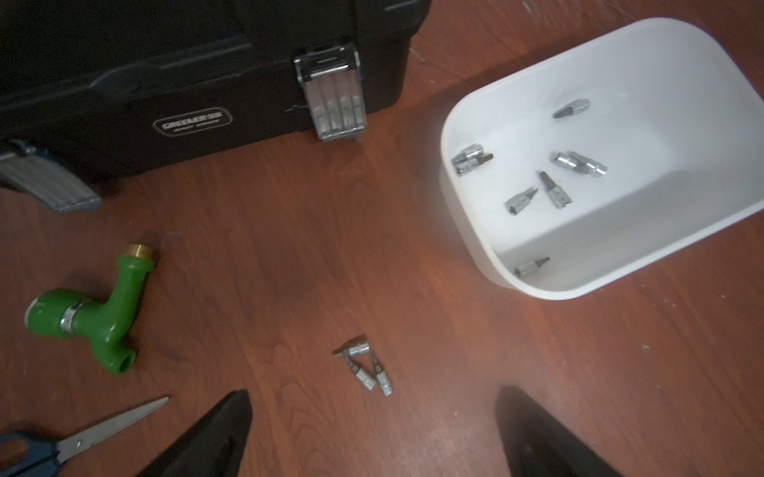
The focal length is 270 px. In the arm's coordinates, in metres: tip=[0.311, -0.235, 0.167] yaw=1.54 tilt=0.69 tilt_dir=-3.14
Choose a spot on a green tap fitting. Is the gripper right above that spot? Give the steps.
Green tap fitting: at (65, 313)
Going straight down, the gripper lands at: (381, 344)
Offset right in the picture ~ -0.267 m
Offset up in the picture ~ 0.027 m
Picture right, in the arm's axes = (cos(yaw), sin(yaw)) = (cos(1.54), sin(1.54)) = (0.031, 1.000)
Picture up, in the arm's axes = (-sin(yaw), cos(yaw)) = (-1.000, 0.031)
Move = offset right * picture right + offset up * picture up = -0.267 * (0.031, 1.000) + 0.027 * (-1.000, 0.031) = (-0.035, -0.266) m
New position = tip + move = (0.311, -0.235) + (-0.035, -0.266) = (0.276, -0.501) m
Distance to move = sqrt((-0.035)**2 + (-0.266)**2) = 0.268 m
Lined up (within 0.02 m)? 0.268 >= 0.02, so no
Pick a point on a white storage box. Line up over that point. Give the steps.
White storage box: at (672, 123)
Going straight down, the gripper lands at: (381, 344)
Offset right in the picture ~ 0.293 m
Offset up in the picture ~ 0.201 m
Picture right, in the arm's axes = (cos(yaw), sin(yaw)) = (cos(1.54), sin(1.54)) = (0.031, 1.000)
Picture up, in the arm's axes = (-sin(yaw), cos(yaw)) = (-1.000, 0.031)
Move = offset right * picture right + offset up * picture up = 0.293 * (0.031, 1.000) + 0.201 * (-1.000, 0.031) = (-0.192, 0.299) m
New position = tip + move = (0.311, -0.235) + (-0.192, 0.299) = (0.119, 0.064) m
Distance to move = sqrt((-0.192)**2 + 0.299**2) = 0.355 m
Lined up before moving (within 0.02 m)? 0.355 >= 0.02, so no
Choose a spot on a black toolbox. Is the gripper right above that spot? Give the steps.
Black toolbox: at (136, 86)
Going straight down, the gripper lands at: (381, 344)
Offset right in the picture ~ -0.161 m
Offset up in the picture ~ 0.165 m
Picture right, in the arm's axes = (cos(yaw), sin(yaw)) = (cos(1.54), sin(1.54)) = (0.031, 1.000)
Picture up, in the arm's axes = (-sin(yaw), cos(yaw)) = (-1.000, 0.031)
Move = offset right * picture right + offset up * picture up = -0.161 * (0.031, 1.000) + 0.165 * (-1.000, 0.031) = (-0.170, -0.156) m
New position = tip + move = (0.311, -0.235) + (-0.170, -0.156) = (0.141, -0.391) m
Distance to move = sqrt((-0.170)**2 + (-0.156)**2) = 0.231 m
Lined up (within 0.02 m)? 0.231 >= 0.02, so no
